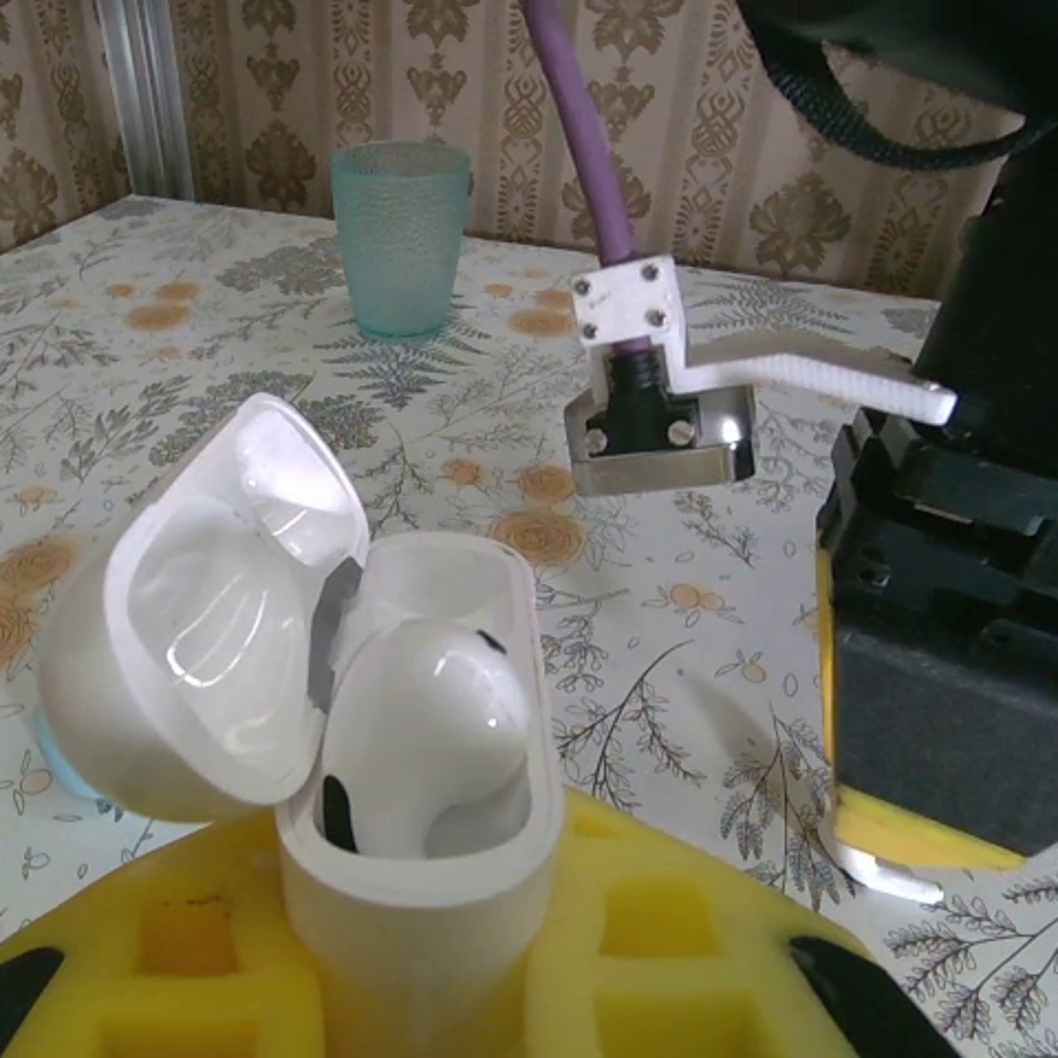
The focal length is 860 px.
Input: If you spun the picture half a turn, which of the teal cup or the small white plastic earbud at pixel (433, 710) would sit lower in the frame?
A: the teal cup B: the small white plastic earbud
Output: A
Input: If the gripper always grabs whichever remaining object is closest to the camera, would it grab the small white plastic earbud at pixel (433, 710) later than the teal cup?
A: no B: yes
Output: A
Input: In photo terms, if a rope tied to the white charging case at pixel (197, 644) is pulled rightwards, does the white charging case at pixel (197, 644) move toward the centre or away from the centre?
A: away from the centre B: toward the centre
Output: B
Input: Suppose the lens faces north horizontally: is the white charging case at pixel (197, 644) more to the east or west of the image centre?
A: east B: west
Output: B
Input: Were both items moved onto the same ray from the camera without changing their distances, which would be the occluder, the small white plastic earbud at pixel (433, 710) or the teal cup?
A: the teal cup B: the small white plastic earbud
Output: B
